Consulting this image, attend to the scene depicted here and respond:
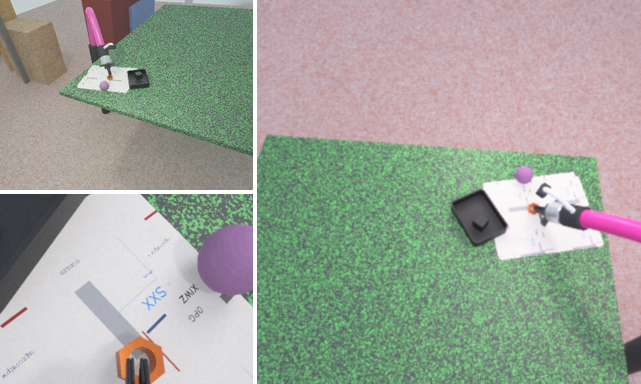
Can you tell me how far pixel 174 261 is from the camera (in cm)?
21.7

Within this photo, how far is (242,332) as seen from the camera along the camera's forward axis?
205mm

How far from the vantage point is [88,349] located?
17.2 cm

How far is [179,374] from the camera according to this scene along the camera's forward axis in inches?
7.05

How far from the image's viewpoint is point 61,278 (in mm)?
188

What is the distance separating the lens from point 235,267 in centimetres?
16.9

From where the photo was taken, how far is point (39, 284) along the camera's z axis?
18.2 centimetres

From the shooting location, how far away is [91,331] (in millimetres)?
177
